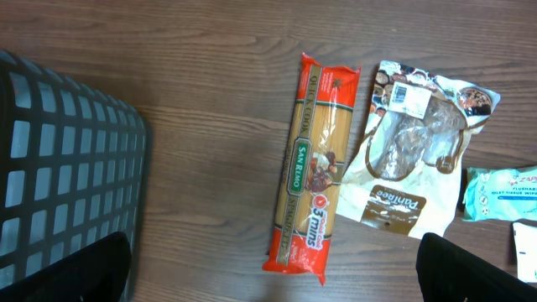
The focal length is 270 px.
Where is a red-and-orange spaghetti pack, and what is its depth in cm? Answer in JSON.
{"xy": [314, 164], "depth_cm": 36.8}
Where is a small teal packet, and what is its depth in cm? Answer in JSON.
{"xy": [500, 194], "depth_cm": 35.5}
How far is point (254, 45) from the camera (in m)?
0.41
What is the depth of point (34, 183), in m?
0.21
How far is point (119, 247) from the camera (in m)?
0.08
